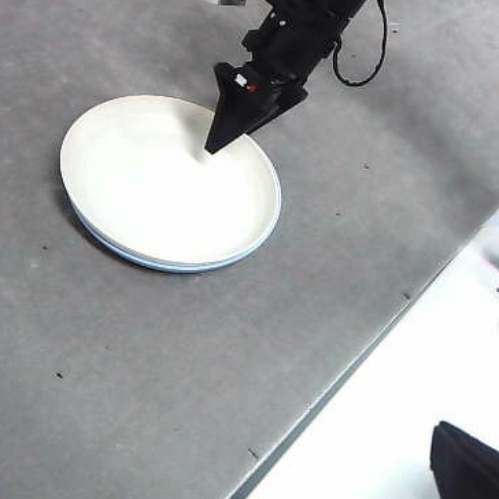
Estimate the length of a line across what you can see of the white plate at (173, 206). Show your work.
True size ≈ 20.5 cm
Edges: (75, 123), (258, 244)
Size in the image = √((258 - 75)² + (244 - 123)²) = 219 px
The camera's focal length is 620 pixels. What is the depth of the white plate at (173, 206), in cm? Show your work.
Depth = focal length · true size / size in the image = 620 · 20.5 / 219 = 58.0 cm
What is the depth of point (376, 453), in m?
0.484
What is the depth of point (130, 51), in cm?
69.9
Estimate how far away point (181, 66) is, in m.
0.701
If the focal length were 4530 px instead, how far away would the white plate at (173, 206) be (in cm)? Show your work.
Depth = focal length · true size / size in the image = 4530 · 20.5 / 219 = 424.0 cm
